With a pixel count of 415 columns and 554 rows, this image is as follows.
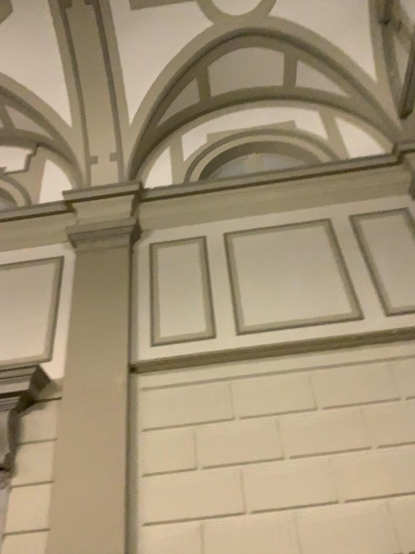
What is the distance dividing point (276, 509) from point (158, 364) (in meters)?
1.49

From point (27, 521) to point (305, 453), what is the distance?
2.11m

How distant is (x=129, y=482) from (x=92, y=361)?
1.04m

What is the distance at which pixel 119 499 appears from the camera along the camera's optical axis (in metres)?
3.72

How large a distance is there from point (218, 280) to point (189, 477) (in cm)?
185

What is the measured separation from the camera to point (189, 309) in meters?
4.80

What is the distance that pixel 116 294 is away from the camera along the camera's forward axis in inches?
192

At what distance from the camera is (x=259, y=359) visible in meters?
4.40

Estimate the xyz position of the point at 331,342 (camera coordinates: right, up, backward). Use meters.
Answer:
(1.05, -0.56, -4.40)

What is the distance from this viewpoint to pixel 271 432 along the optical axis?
13.2ft

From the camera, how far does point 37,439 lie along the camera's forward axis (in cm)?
420

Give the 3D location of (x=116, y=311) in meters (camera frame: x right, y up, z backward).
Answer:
(-0.83, -0.32, -4.74)

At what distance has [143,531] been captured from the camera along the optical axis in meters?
3.70

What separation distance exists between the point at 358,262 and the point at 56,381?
9.57ft

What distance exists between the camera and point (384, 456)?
3796 millimetres

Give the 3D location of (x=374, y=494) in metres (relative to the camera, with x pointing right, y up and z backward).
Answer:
(1.17, -1.51, -3.65)

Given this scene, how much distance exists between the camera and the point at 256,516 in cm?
366

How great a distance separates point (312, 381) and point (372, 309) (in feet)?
2.89
